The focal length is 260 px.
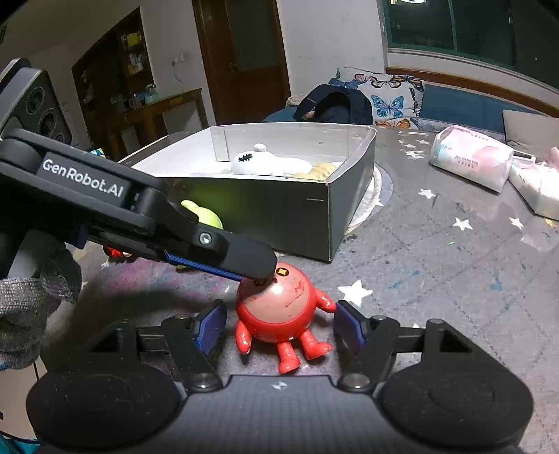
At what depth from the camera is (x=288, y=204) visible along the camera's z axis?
19.5 cm

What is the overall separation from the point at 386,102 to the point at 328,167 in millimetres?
1445

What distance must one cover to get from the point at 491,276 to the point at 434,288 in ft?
0.203

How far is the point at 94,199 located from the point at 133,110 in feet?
8.342

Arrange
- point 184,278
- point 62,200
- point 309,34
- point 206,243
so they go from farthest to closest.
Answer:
point 309,34
point 184,278
point 206,243
point 62,200

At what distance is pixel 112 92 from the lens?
289.6cm

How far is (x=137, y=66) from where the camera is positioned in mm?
2387

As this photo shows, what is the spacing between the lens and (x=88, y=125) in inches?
130.13

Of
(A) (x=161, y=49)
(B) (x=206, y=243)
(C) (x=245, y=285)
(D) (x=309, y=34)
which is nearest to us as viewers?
(B) (x=206, y=243)

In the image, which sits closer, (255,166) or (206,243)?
(206,243)

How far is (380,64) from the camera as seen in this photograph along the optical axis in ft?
4.889

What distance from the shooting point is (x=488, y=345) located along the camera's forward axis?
12.3cm

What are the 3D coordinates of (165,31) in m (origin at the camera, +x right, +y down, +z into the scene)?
(-1.198, -2.226, 1.871)

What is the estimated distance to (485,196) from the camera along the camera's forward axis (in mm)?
259

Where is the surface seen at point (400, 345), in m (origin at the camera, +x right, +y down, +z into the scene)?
(0.045, 0.038, 0.084)

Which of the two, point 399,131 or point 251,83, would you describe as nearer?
point 399,131

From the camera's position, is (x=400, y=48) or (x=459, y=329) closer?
(x=459, y=329)

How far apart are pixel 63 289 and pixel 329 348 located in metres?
0.143

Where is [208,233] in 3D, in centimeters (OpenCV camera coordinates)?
(-3.1, -0.4, 11.3)

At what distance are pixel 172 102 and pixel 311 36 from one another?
4.466ft

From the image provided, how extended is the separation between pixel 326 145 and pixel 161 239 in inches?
11.67

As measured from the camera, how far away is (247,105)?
232.5cm

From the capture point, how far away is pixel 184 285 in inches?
8.57
